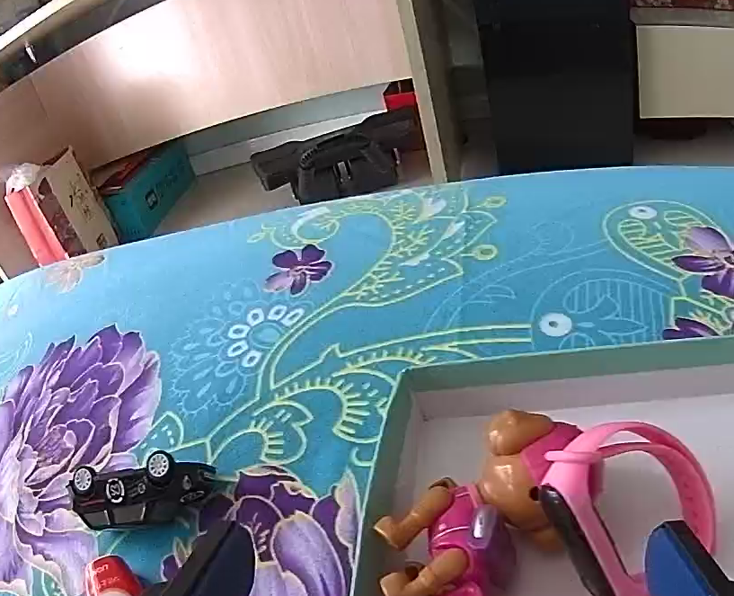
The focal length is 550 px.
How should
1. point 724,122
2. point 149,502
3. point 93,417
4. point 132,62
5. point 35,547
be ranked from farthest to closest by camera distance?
point 132,62, point 724,122, point 93,417, point 35,547, point 149,502

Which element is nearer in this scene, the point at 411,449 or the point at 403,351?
the point at 411,449

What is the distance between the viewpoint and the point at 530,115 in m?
1.135

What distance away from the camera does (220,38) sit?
129.2 cm

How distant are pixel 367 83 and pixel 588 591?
4.461ft

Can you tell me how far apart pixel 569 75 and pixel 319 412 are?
106.6 cm

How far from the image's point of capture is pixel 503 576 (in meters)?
0.149

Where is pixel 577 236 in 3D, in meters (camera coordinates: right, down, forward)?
(0.113, -0.036, 0.285)

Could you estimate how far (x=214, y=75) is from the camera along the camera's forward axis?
53.75 inches

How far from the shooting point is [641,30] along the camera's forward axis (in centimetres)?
96.6

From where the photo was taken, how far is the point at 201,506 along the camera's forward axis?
0.227m

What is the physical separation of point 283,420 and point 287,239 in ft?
0.480

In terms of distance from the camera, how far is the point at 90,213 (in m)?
1.375

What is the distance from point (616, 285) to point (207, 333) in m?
0.227

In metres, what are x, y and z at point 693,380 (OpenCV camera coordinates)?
(0.128, 0.030, 0.188)

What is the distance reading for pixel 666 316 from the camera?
22.9 cm

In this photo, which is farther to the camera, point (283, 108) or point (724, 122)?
point (283, 108)

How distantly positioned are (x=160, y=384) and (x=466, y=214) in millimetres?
205

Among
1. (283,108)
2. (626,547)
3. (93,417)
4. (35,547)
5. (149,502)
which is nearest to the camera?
(626,547)

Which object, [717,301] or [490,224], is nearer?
[717,301]

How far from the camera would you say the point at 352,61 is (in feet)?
4.275

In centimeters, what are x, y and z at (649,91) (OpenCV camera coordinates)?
(60.5, -48.5, 105.3)

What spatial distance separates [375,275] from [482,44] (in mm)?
949
